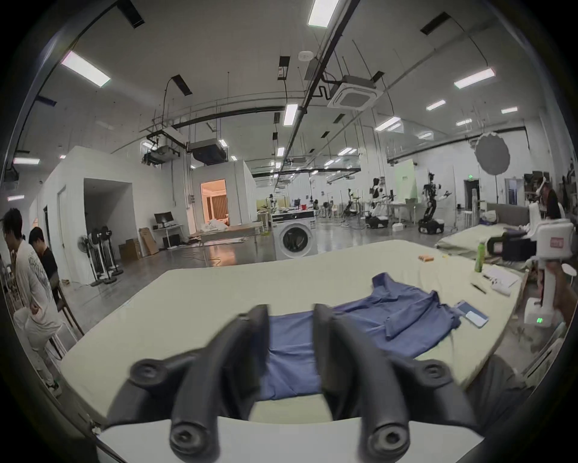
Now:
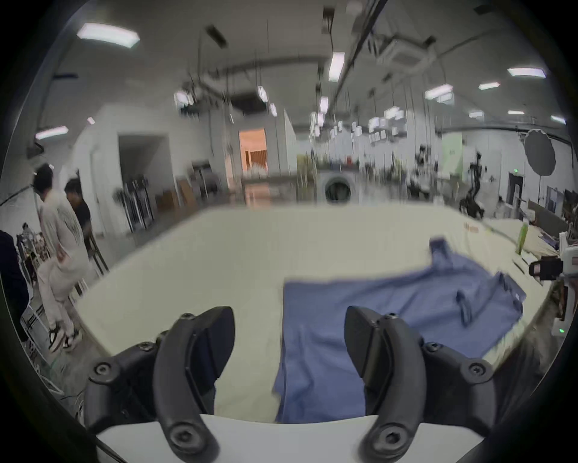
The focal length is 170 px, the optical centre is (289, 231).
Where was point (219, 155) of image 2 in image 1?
[181, 205]
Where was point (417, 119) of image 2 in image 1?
[369, 154]
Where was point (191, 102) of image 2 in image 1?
[154, 150]
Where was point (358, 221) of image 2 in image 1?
[309, 278]
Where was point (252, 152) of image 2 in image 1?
[213, 201]
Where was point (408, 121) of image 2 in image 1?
[361, 157]
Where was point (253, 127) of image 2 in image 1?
[214, 178]
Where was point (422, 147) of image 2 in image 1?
[376, 180]
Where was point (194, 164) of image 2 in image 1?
[156, 214]
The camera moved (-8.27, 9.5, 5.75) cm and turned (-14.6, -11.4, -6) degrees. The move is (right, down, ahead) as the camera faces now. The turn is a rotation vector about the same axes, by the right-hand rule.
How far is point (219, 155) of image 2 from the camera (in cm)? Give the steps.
Match in image 1: (181, 205)
Lens distortion: too large to triangulate
Estimated depth ≈ 604.4 cm
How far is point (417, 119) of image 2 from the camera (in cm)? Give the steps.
Match in image 1: (369, 154)
Lens distortion: too large to triangulate
Estimated depth ≈ 467.5 cm
